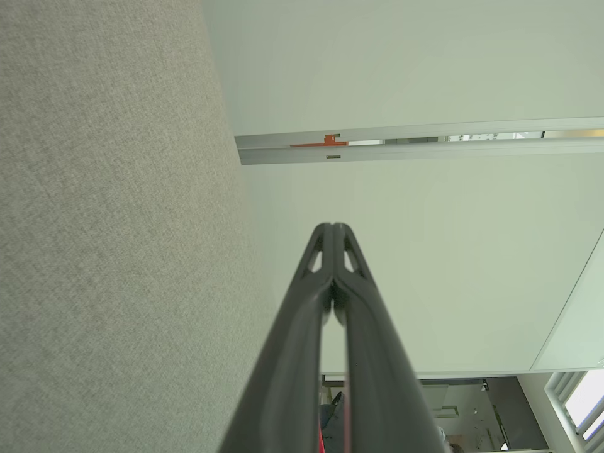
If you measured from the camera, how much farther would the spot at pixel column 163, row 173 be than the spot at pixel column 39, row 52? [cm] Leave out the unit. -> 9.7
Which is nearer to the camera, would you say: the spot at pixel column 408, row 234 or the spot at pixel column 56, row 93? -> spot at pixel column 56, row 93
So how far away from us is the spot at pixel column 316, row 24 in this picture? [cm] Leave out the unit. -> 58.4
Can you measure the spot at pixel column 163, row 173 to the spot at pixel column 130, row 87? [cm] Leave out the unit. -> 6.4
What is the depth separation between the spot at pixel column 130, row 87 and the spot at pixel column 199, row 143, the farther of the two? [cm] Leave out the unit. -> 9.2
